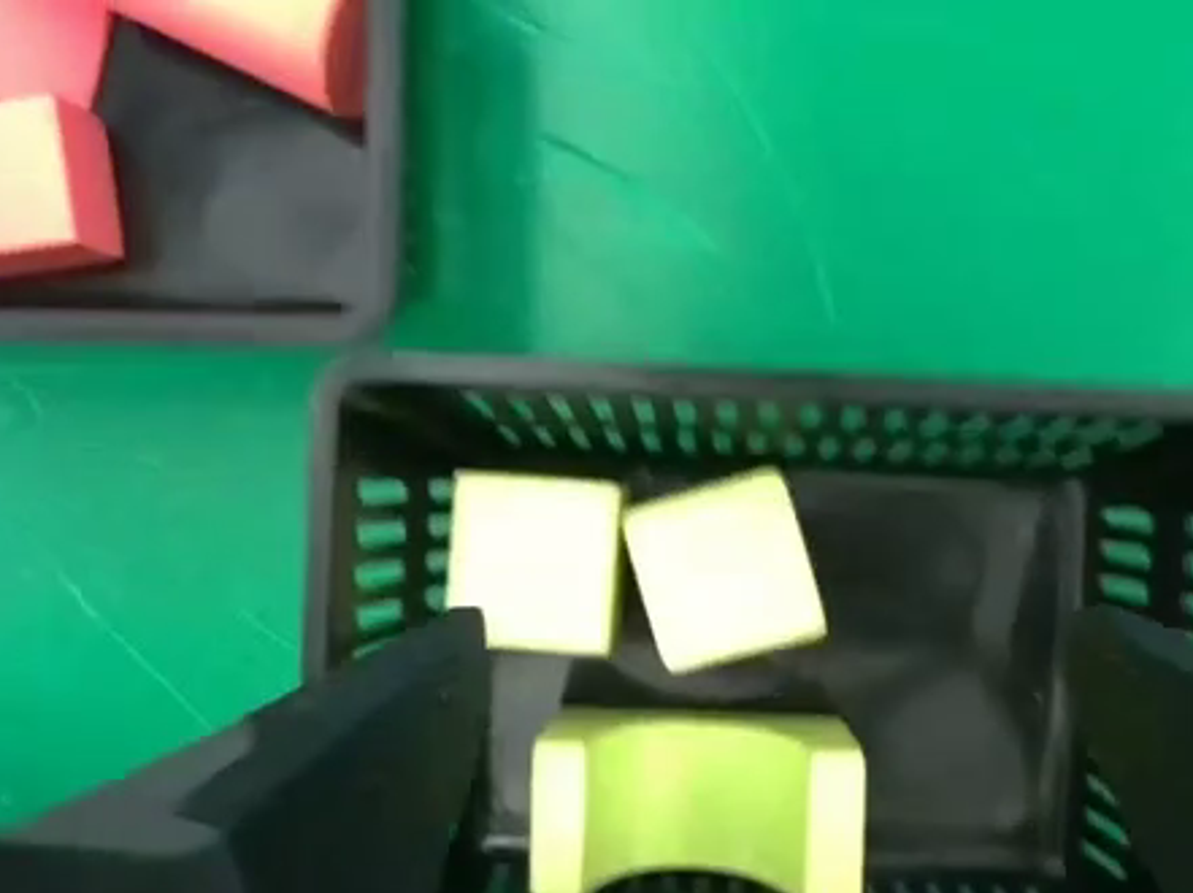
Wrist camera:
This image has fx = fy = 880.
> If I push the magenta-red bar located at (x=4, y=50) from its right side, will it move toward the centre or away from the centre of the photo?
Away from the centre
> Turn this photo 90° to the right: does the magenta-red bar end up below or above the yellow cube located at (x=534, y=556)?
Above
